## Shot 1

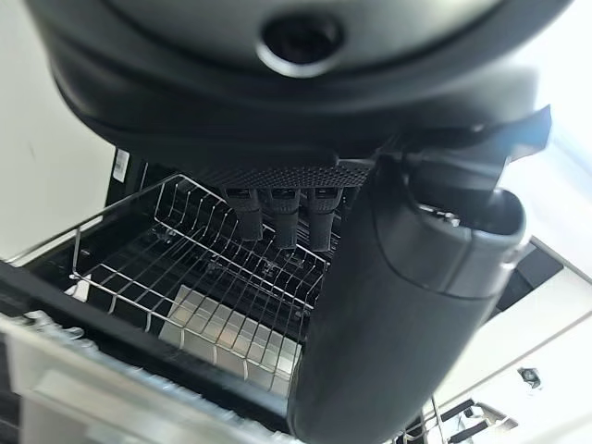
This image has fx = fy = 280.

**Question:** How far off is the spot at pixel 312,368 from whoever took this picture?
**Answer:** Around 8.5 centimeters.

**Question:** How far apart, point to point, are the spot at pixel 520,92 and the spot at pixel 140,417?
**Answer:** Close to 25.4 centimeters.

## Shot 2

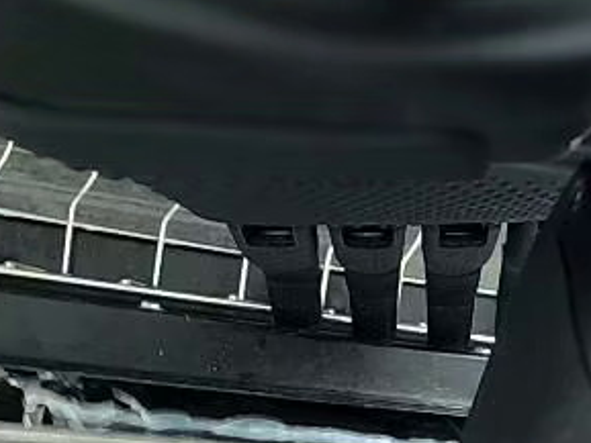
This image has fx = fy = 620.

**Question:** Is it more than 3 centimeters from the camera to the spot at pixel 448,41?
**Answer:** Yes.

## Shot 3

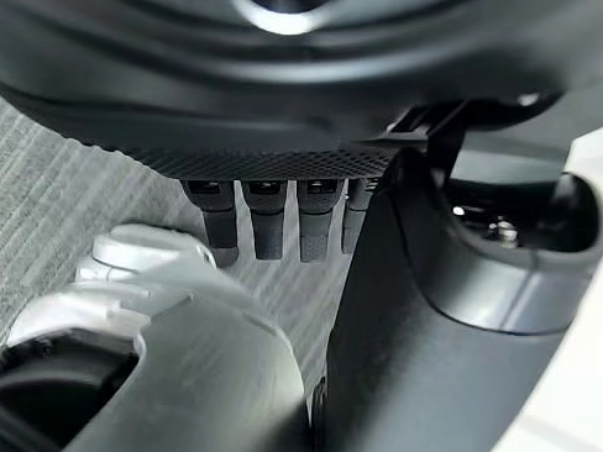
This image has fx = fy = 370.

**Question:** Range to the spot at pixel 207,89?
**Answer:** The depth is 5.3 centimeters.

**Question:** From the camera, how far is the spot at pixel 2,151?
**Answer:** 53.3 centimeters, roughly.

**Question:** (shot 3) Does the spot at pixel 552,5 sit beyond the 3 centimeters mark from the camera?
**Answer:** Yes.

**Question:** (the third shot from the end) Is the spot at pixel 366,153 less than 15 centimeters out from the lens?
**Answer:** Yes.

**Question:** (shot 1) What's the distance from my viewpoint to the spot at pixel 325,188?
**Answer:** Depth: 10.7 centimeters.

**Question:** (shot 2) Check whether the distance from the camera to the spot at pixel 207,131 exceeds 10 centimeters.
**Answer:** No.

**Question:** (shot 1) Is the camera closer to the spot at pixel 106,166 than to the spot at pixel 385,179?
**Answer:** No.

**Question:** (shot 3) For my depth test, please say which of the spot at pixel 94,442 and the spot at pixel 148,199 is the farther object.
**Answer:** The spot at pixel 148,199 lies farther out.

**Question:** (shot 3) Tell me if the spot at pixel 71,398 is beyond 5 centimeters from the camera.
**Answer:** Yes.

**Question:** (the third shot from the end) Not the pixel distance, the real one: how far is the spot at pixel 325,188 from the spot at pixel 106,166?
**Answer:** About 43.4 centimeters apart.

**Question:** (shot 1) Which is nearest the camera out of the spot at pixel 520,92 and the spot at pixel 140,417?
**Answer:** The spot at pixel 520,92 is in front.

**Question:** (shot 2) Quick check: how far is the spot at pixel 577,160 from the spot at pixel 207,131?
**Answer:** They're about 3.7 centimeters apart.

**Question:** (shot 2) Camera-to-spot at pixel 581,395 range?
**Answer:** Maybe 5.4 centimeters.

